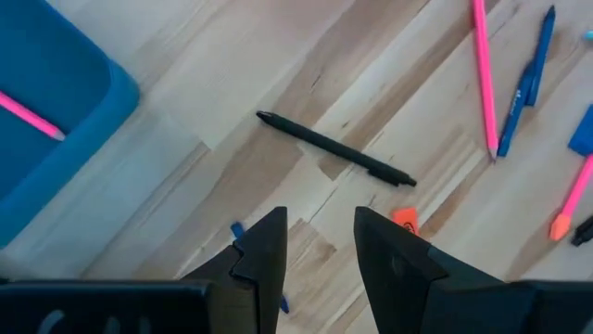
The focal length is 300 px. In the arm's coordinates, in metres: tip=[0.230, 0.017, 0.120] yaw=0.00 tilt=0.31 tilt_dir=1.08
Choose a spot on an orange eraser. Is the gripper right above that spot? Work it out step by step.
Orange eraser: at (561, 225)
Going straight down, the gripper lands at: (286, 180)
Error right in the picture ≈ 0.264 m
Error up in the picture ≈ -0.048 m
Picture right, in the arm's axes = (cos(yaw), sin(yaw)) = (cos(0.00), sin(0.00)) = (1.000, 0.000)
Picture up, in the arm's axes = (-sin(yaw), cos(yaw)) = (0.000, 1.000)
Move = error right × picture right + error up × picture up = 0.264 × (1.000, 0.000) + (-0.048) × (0.000, 1.000) = (0.264, -0.048) m
Goal = tip + move = (0.230, 0.017) + (0.264, -0.048) = (0.494, -0.031) m
Distance to move = √(0.264² + (-0.048)²) = 0.268 m
Lined up (within 0.02 m)? 0.268 ≥ 0.02, so no
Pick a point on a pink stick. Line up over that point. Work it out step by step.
Pink stick: at (577, 196)
Going straight down, the gripper lands at: (286, 180)
Error right in the picture ≈ 0.281 m
Error up in the picture ≈ -0.019 m
Picture right, in the arm's axes = (cos(yaw), sin(yaw)) = (cos(0.00), sin(0.00)) = (1.000, 0.000)
Picture up, in the arm's axes = (-sin(yaw), cos(yaw)) = (0.000, 1.000)
Move = error right × picture right + error up × picture up = 0.281 × (1.000, 0.000) + (-0.019) × (0.000, 1.000) = (0.281, -0.019) m
Goal = tip + move = (0.230, 0.017) + (0.281, -0.019) = (0.511, -0.002) m
Distance to move = √(0.281² + (-0.019)²) = 0.282 m
Lined up before the move (within 0.02 m)? 0.282 ≥ 0.02, so no
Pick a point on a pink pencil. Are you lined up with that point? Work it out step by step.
Pink pencil: at (50, 129)
Going straight down, the gripper lands at: (286, 180)
Error right in the picture ≈ -0.169 m
Error up in the picture ≈ 0.040 m
Picture right, in the arm's axes = (cos(yaw), sin(yaw)) = (cos(0.00), sin(0.00)) = (1.000, 0.000)
Picture up, in the arm's axes = (-sin(yaw), cos(yaw)) = (0.000, 1.000)
Move = error right × picture right + error up × picture up = -0.169 × (1.000, 0.000) + 0.040 × (0.000, 1.000) = (-0.169, 0.040) m
Goal = tip + move = (0.230, 0.017) + (-0.169, 0.040) = (0.061, 0.057) m
Distance to move = √((-0.169)² + 0.040²) = 0.174 m
Lined up (within 0.02 m)? 0.174 ≥ 0.02, so no
